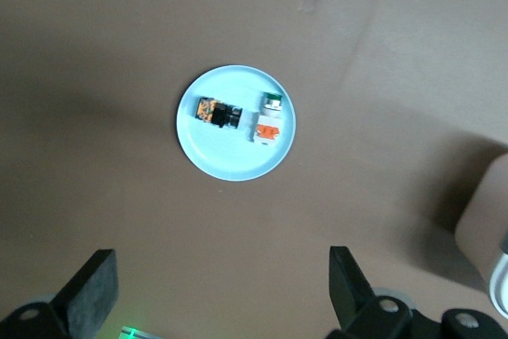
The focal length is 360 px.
To center on the blue plate @ (224, 152), the arm must translate left.
In camera coordinates, the blue plate @ (224, 152) has a depth of 589 mm.
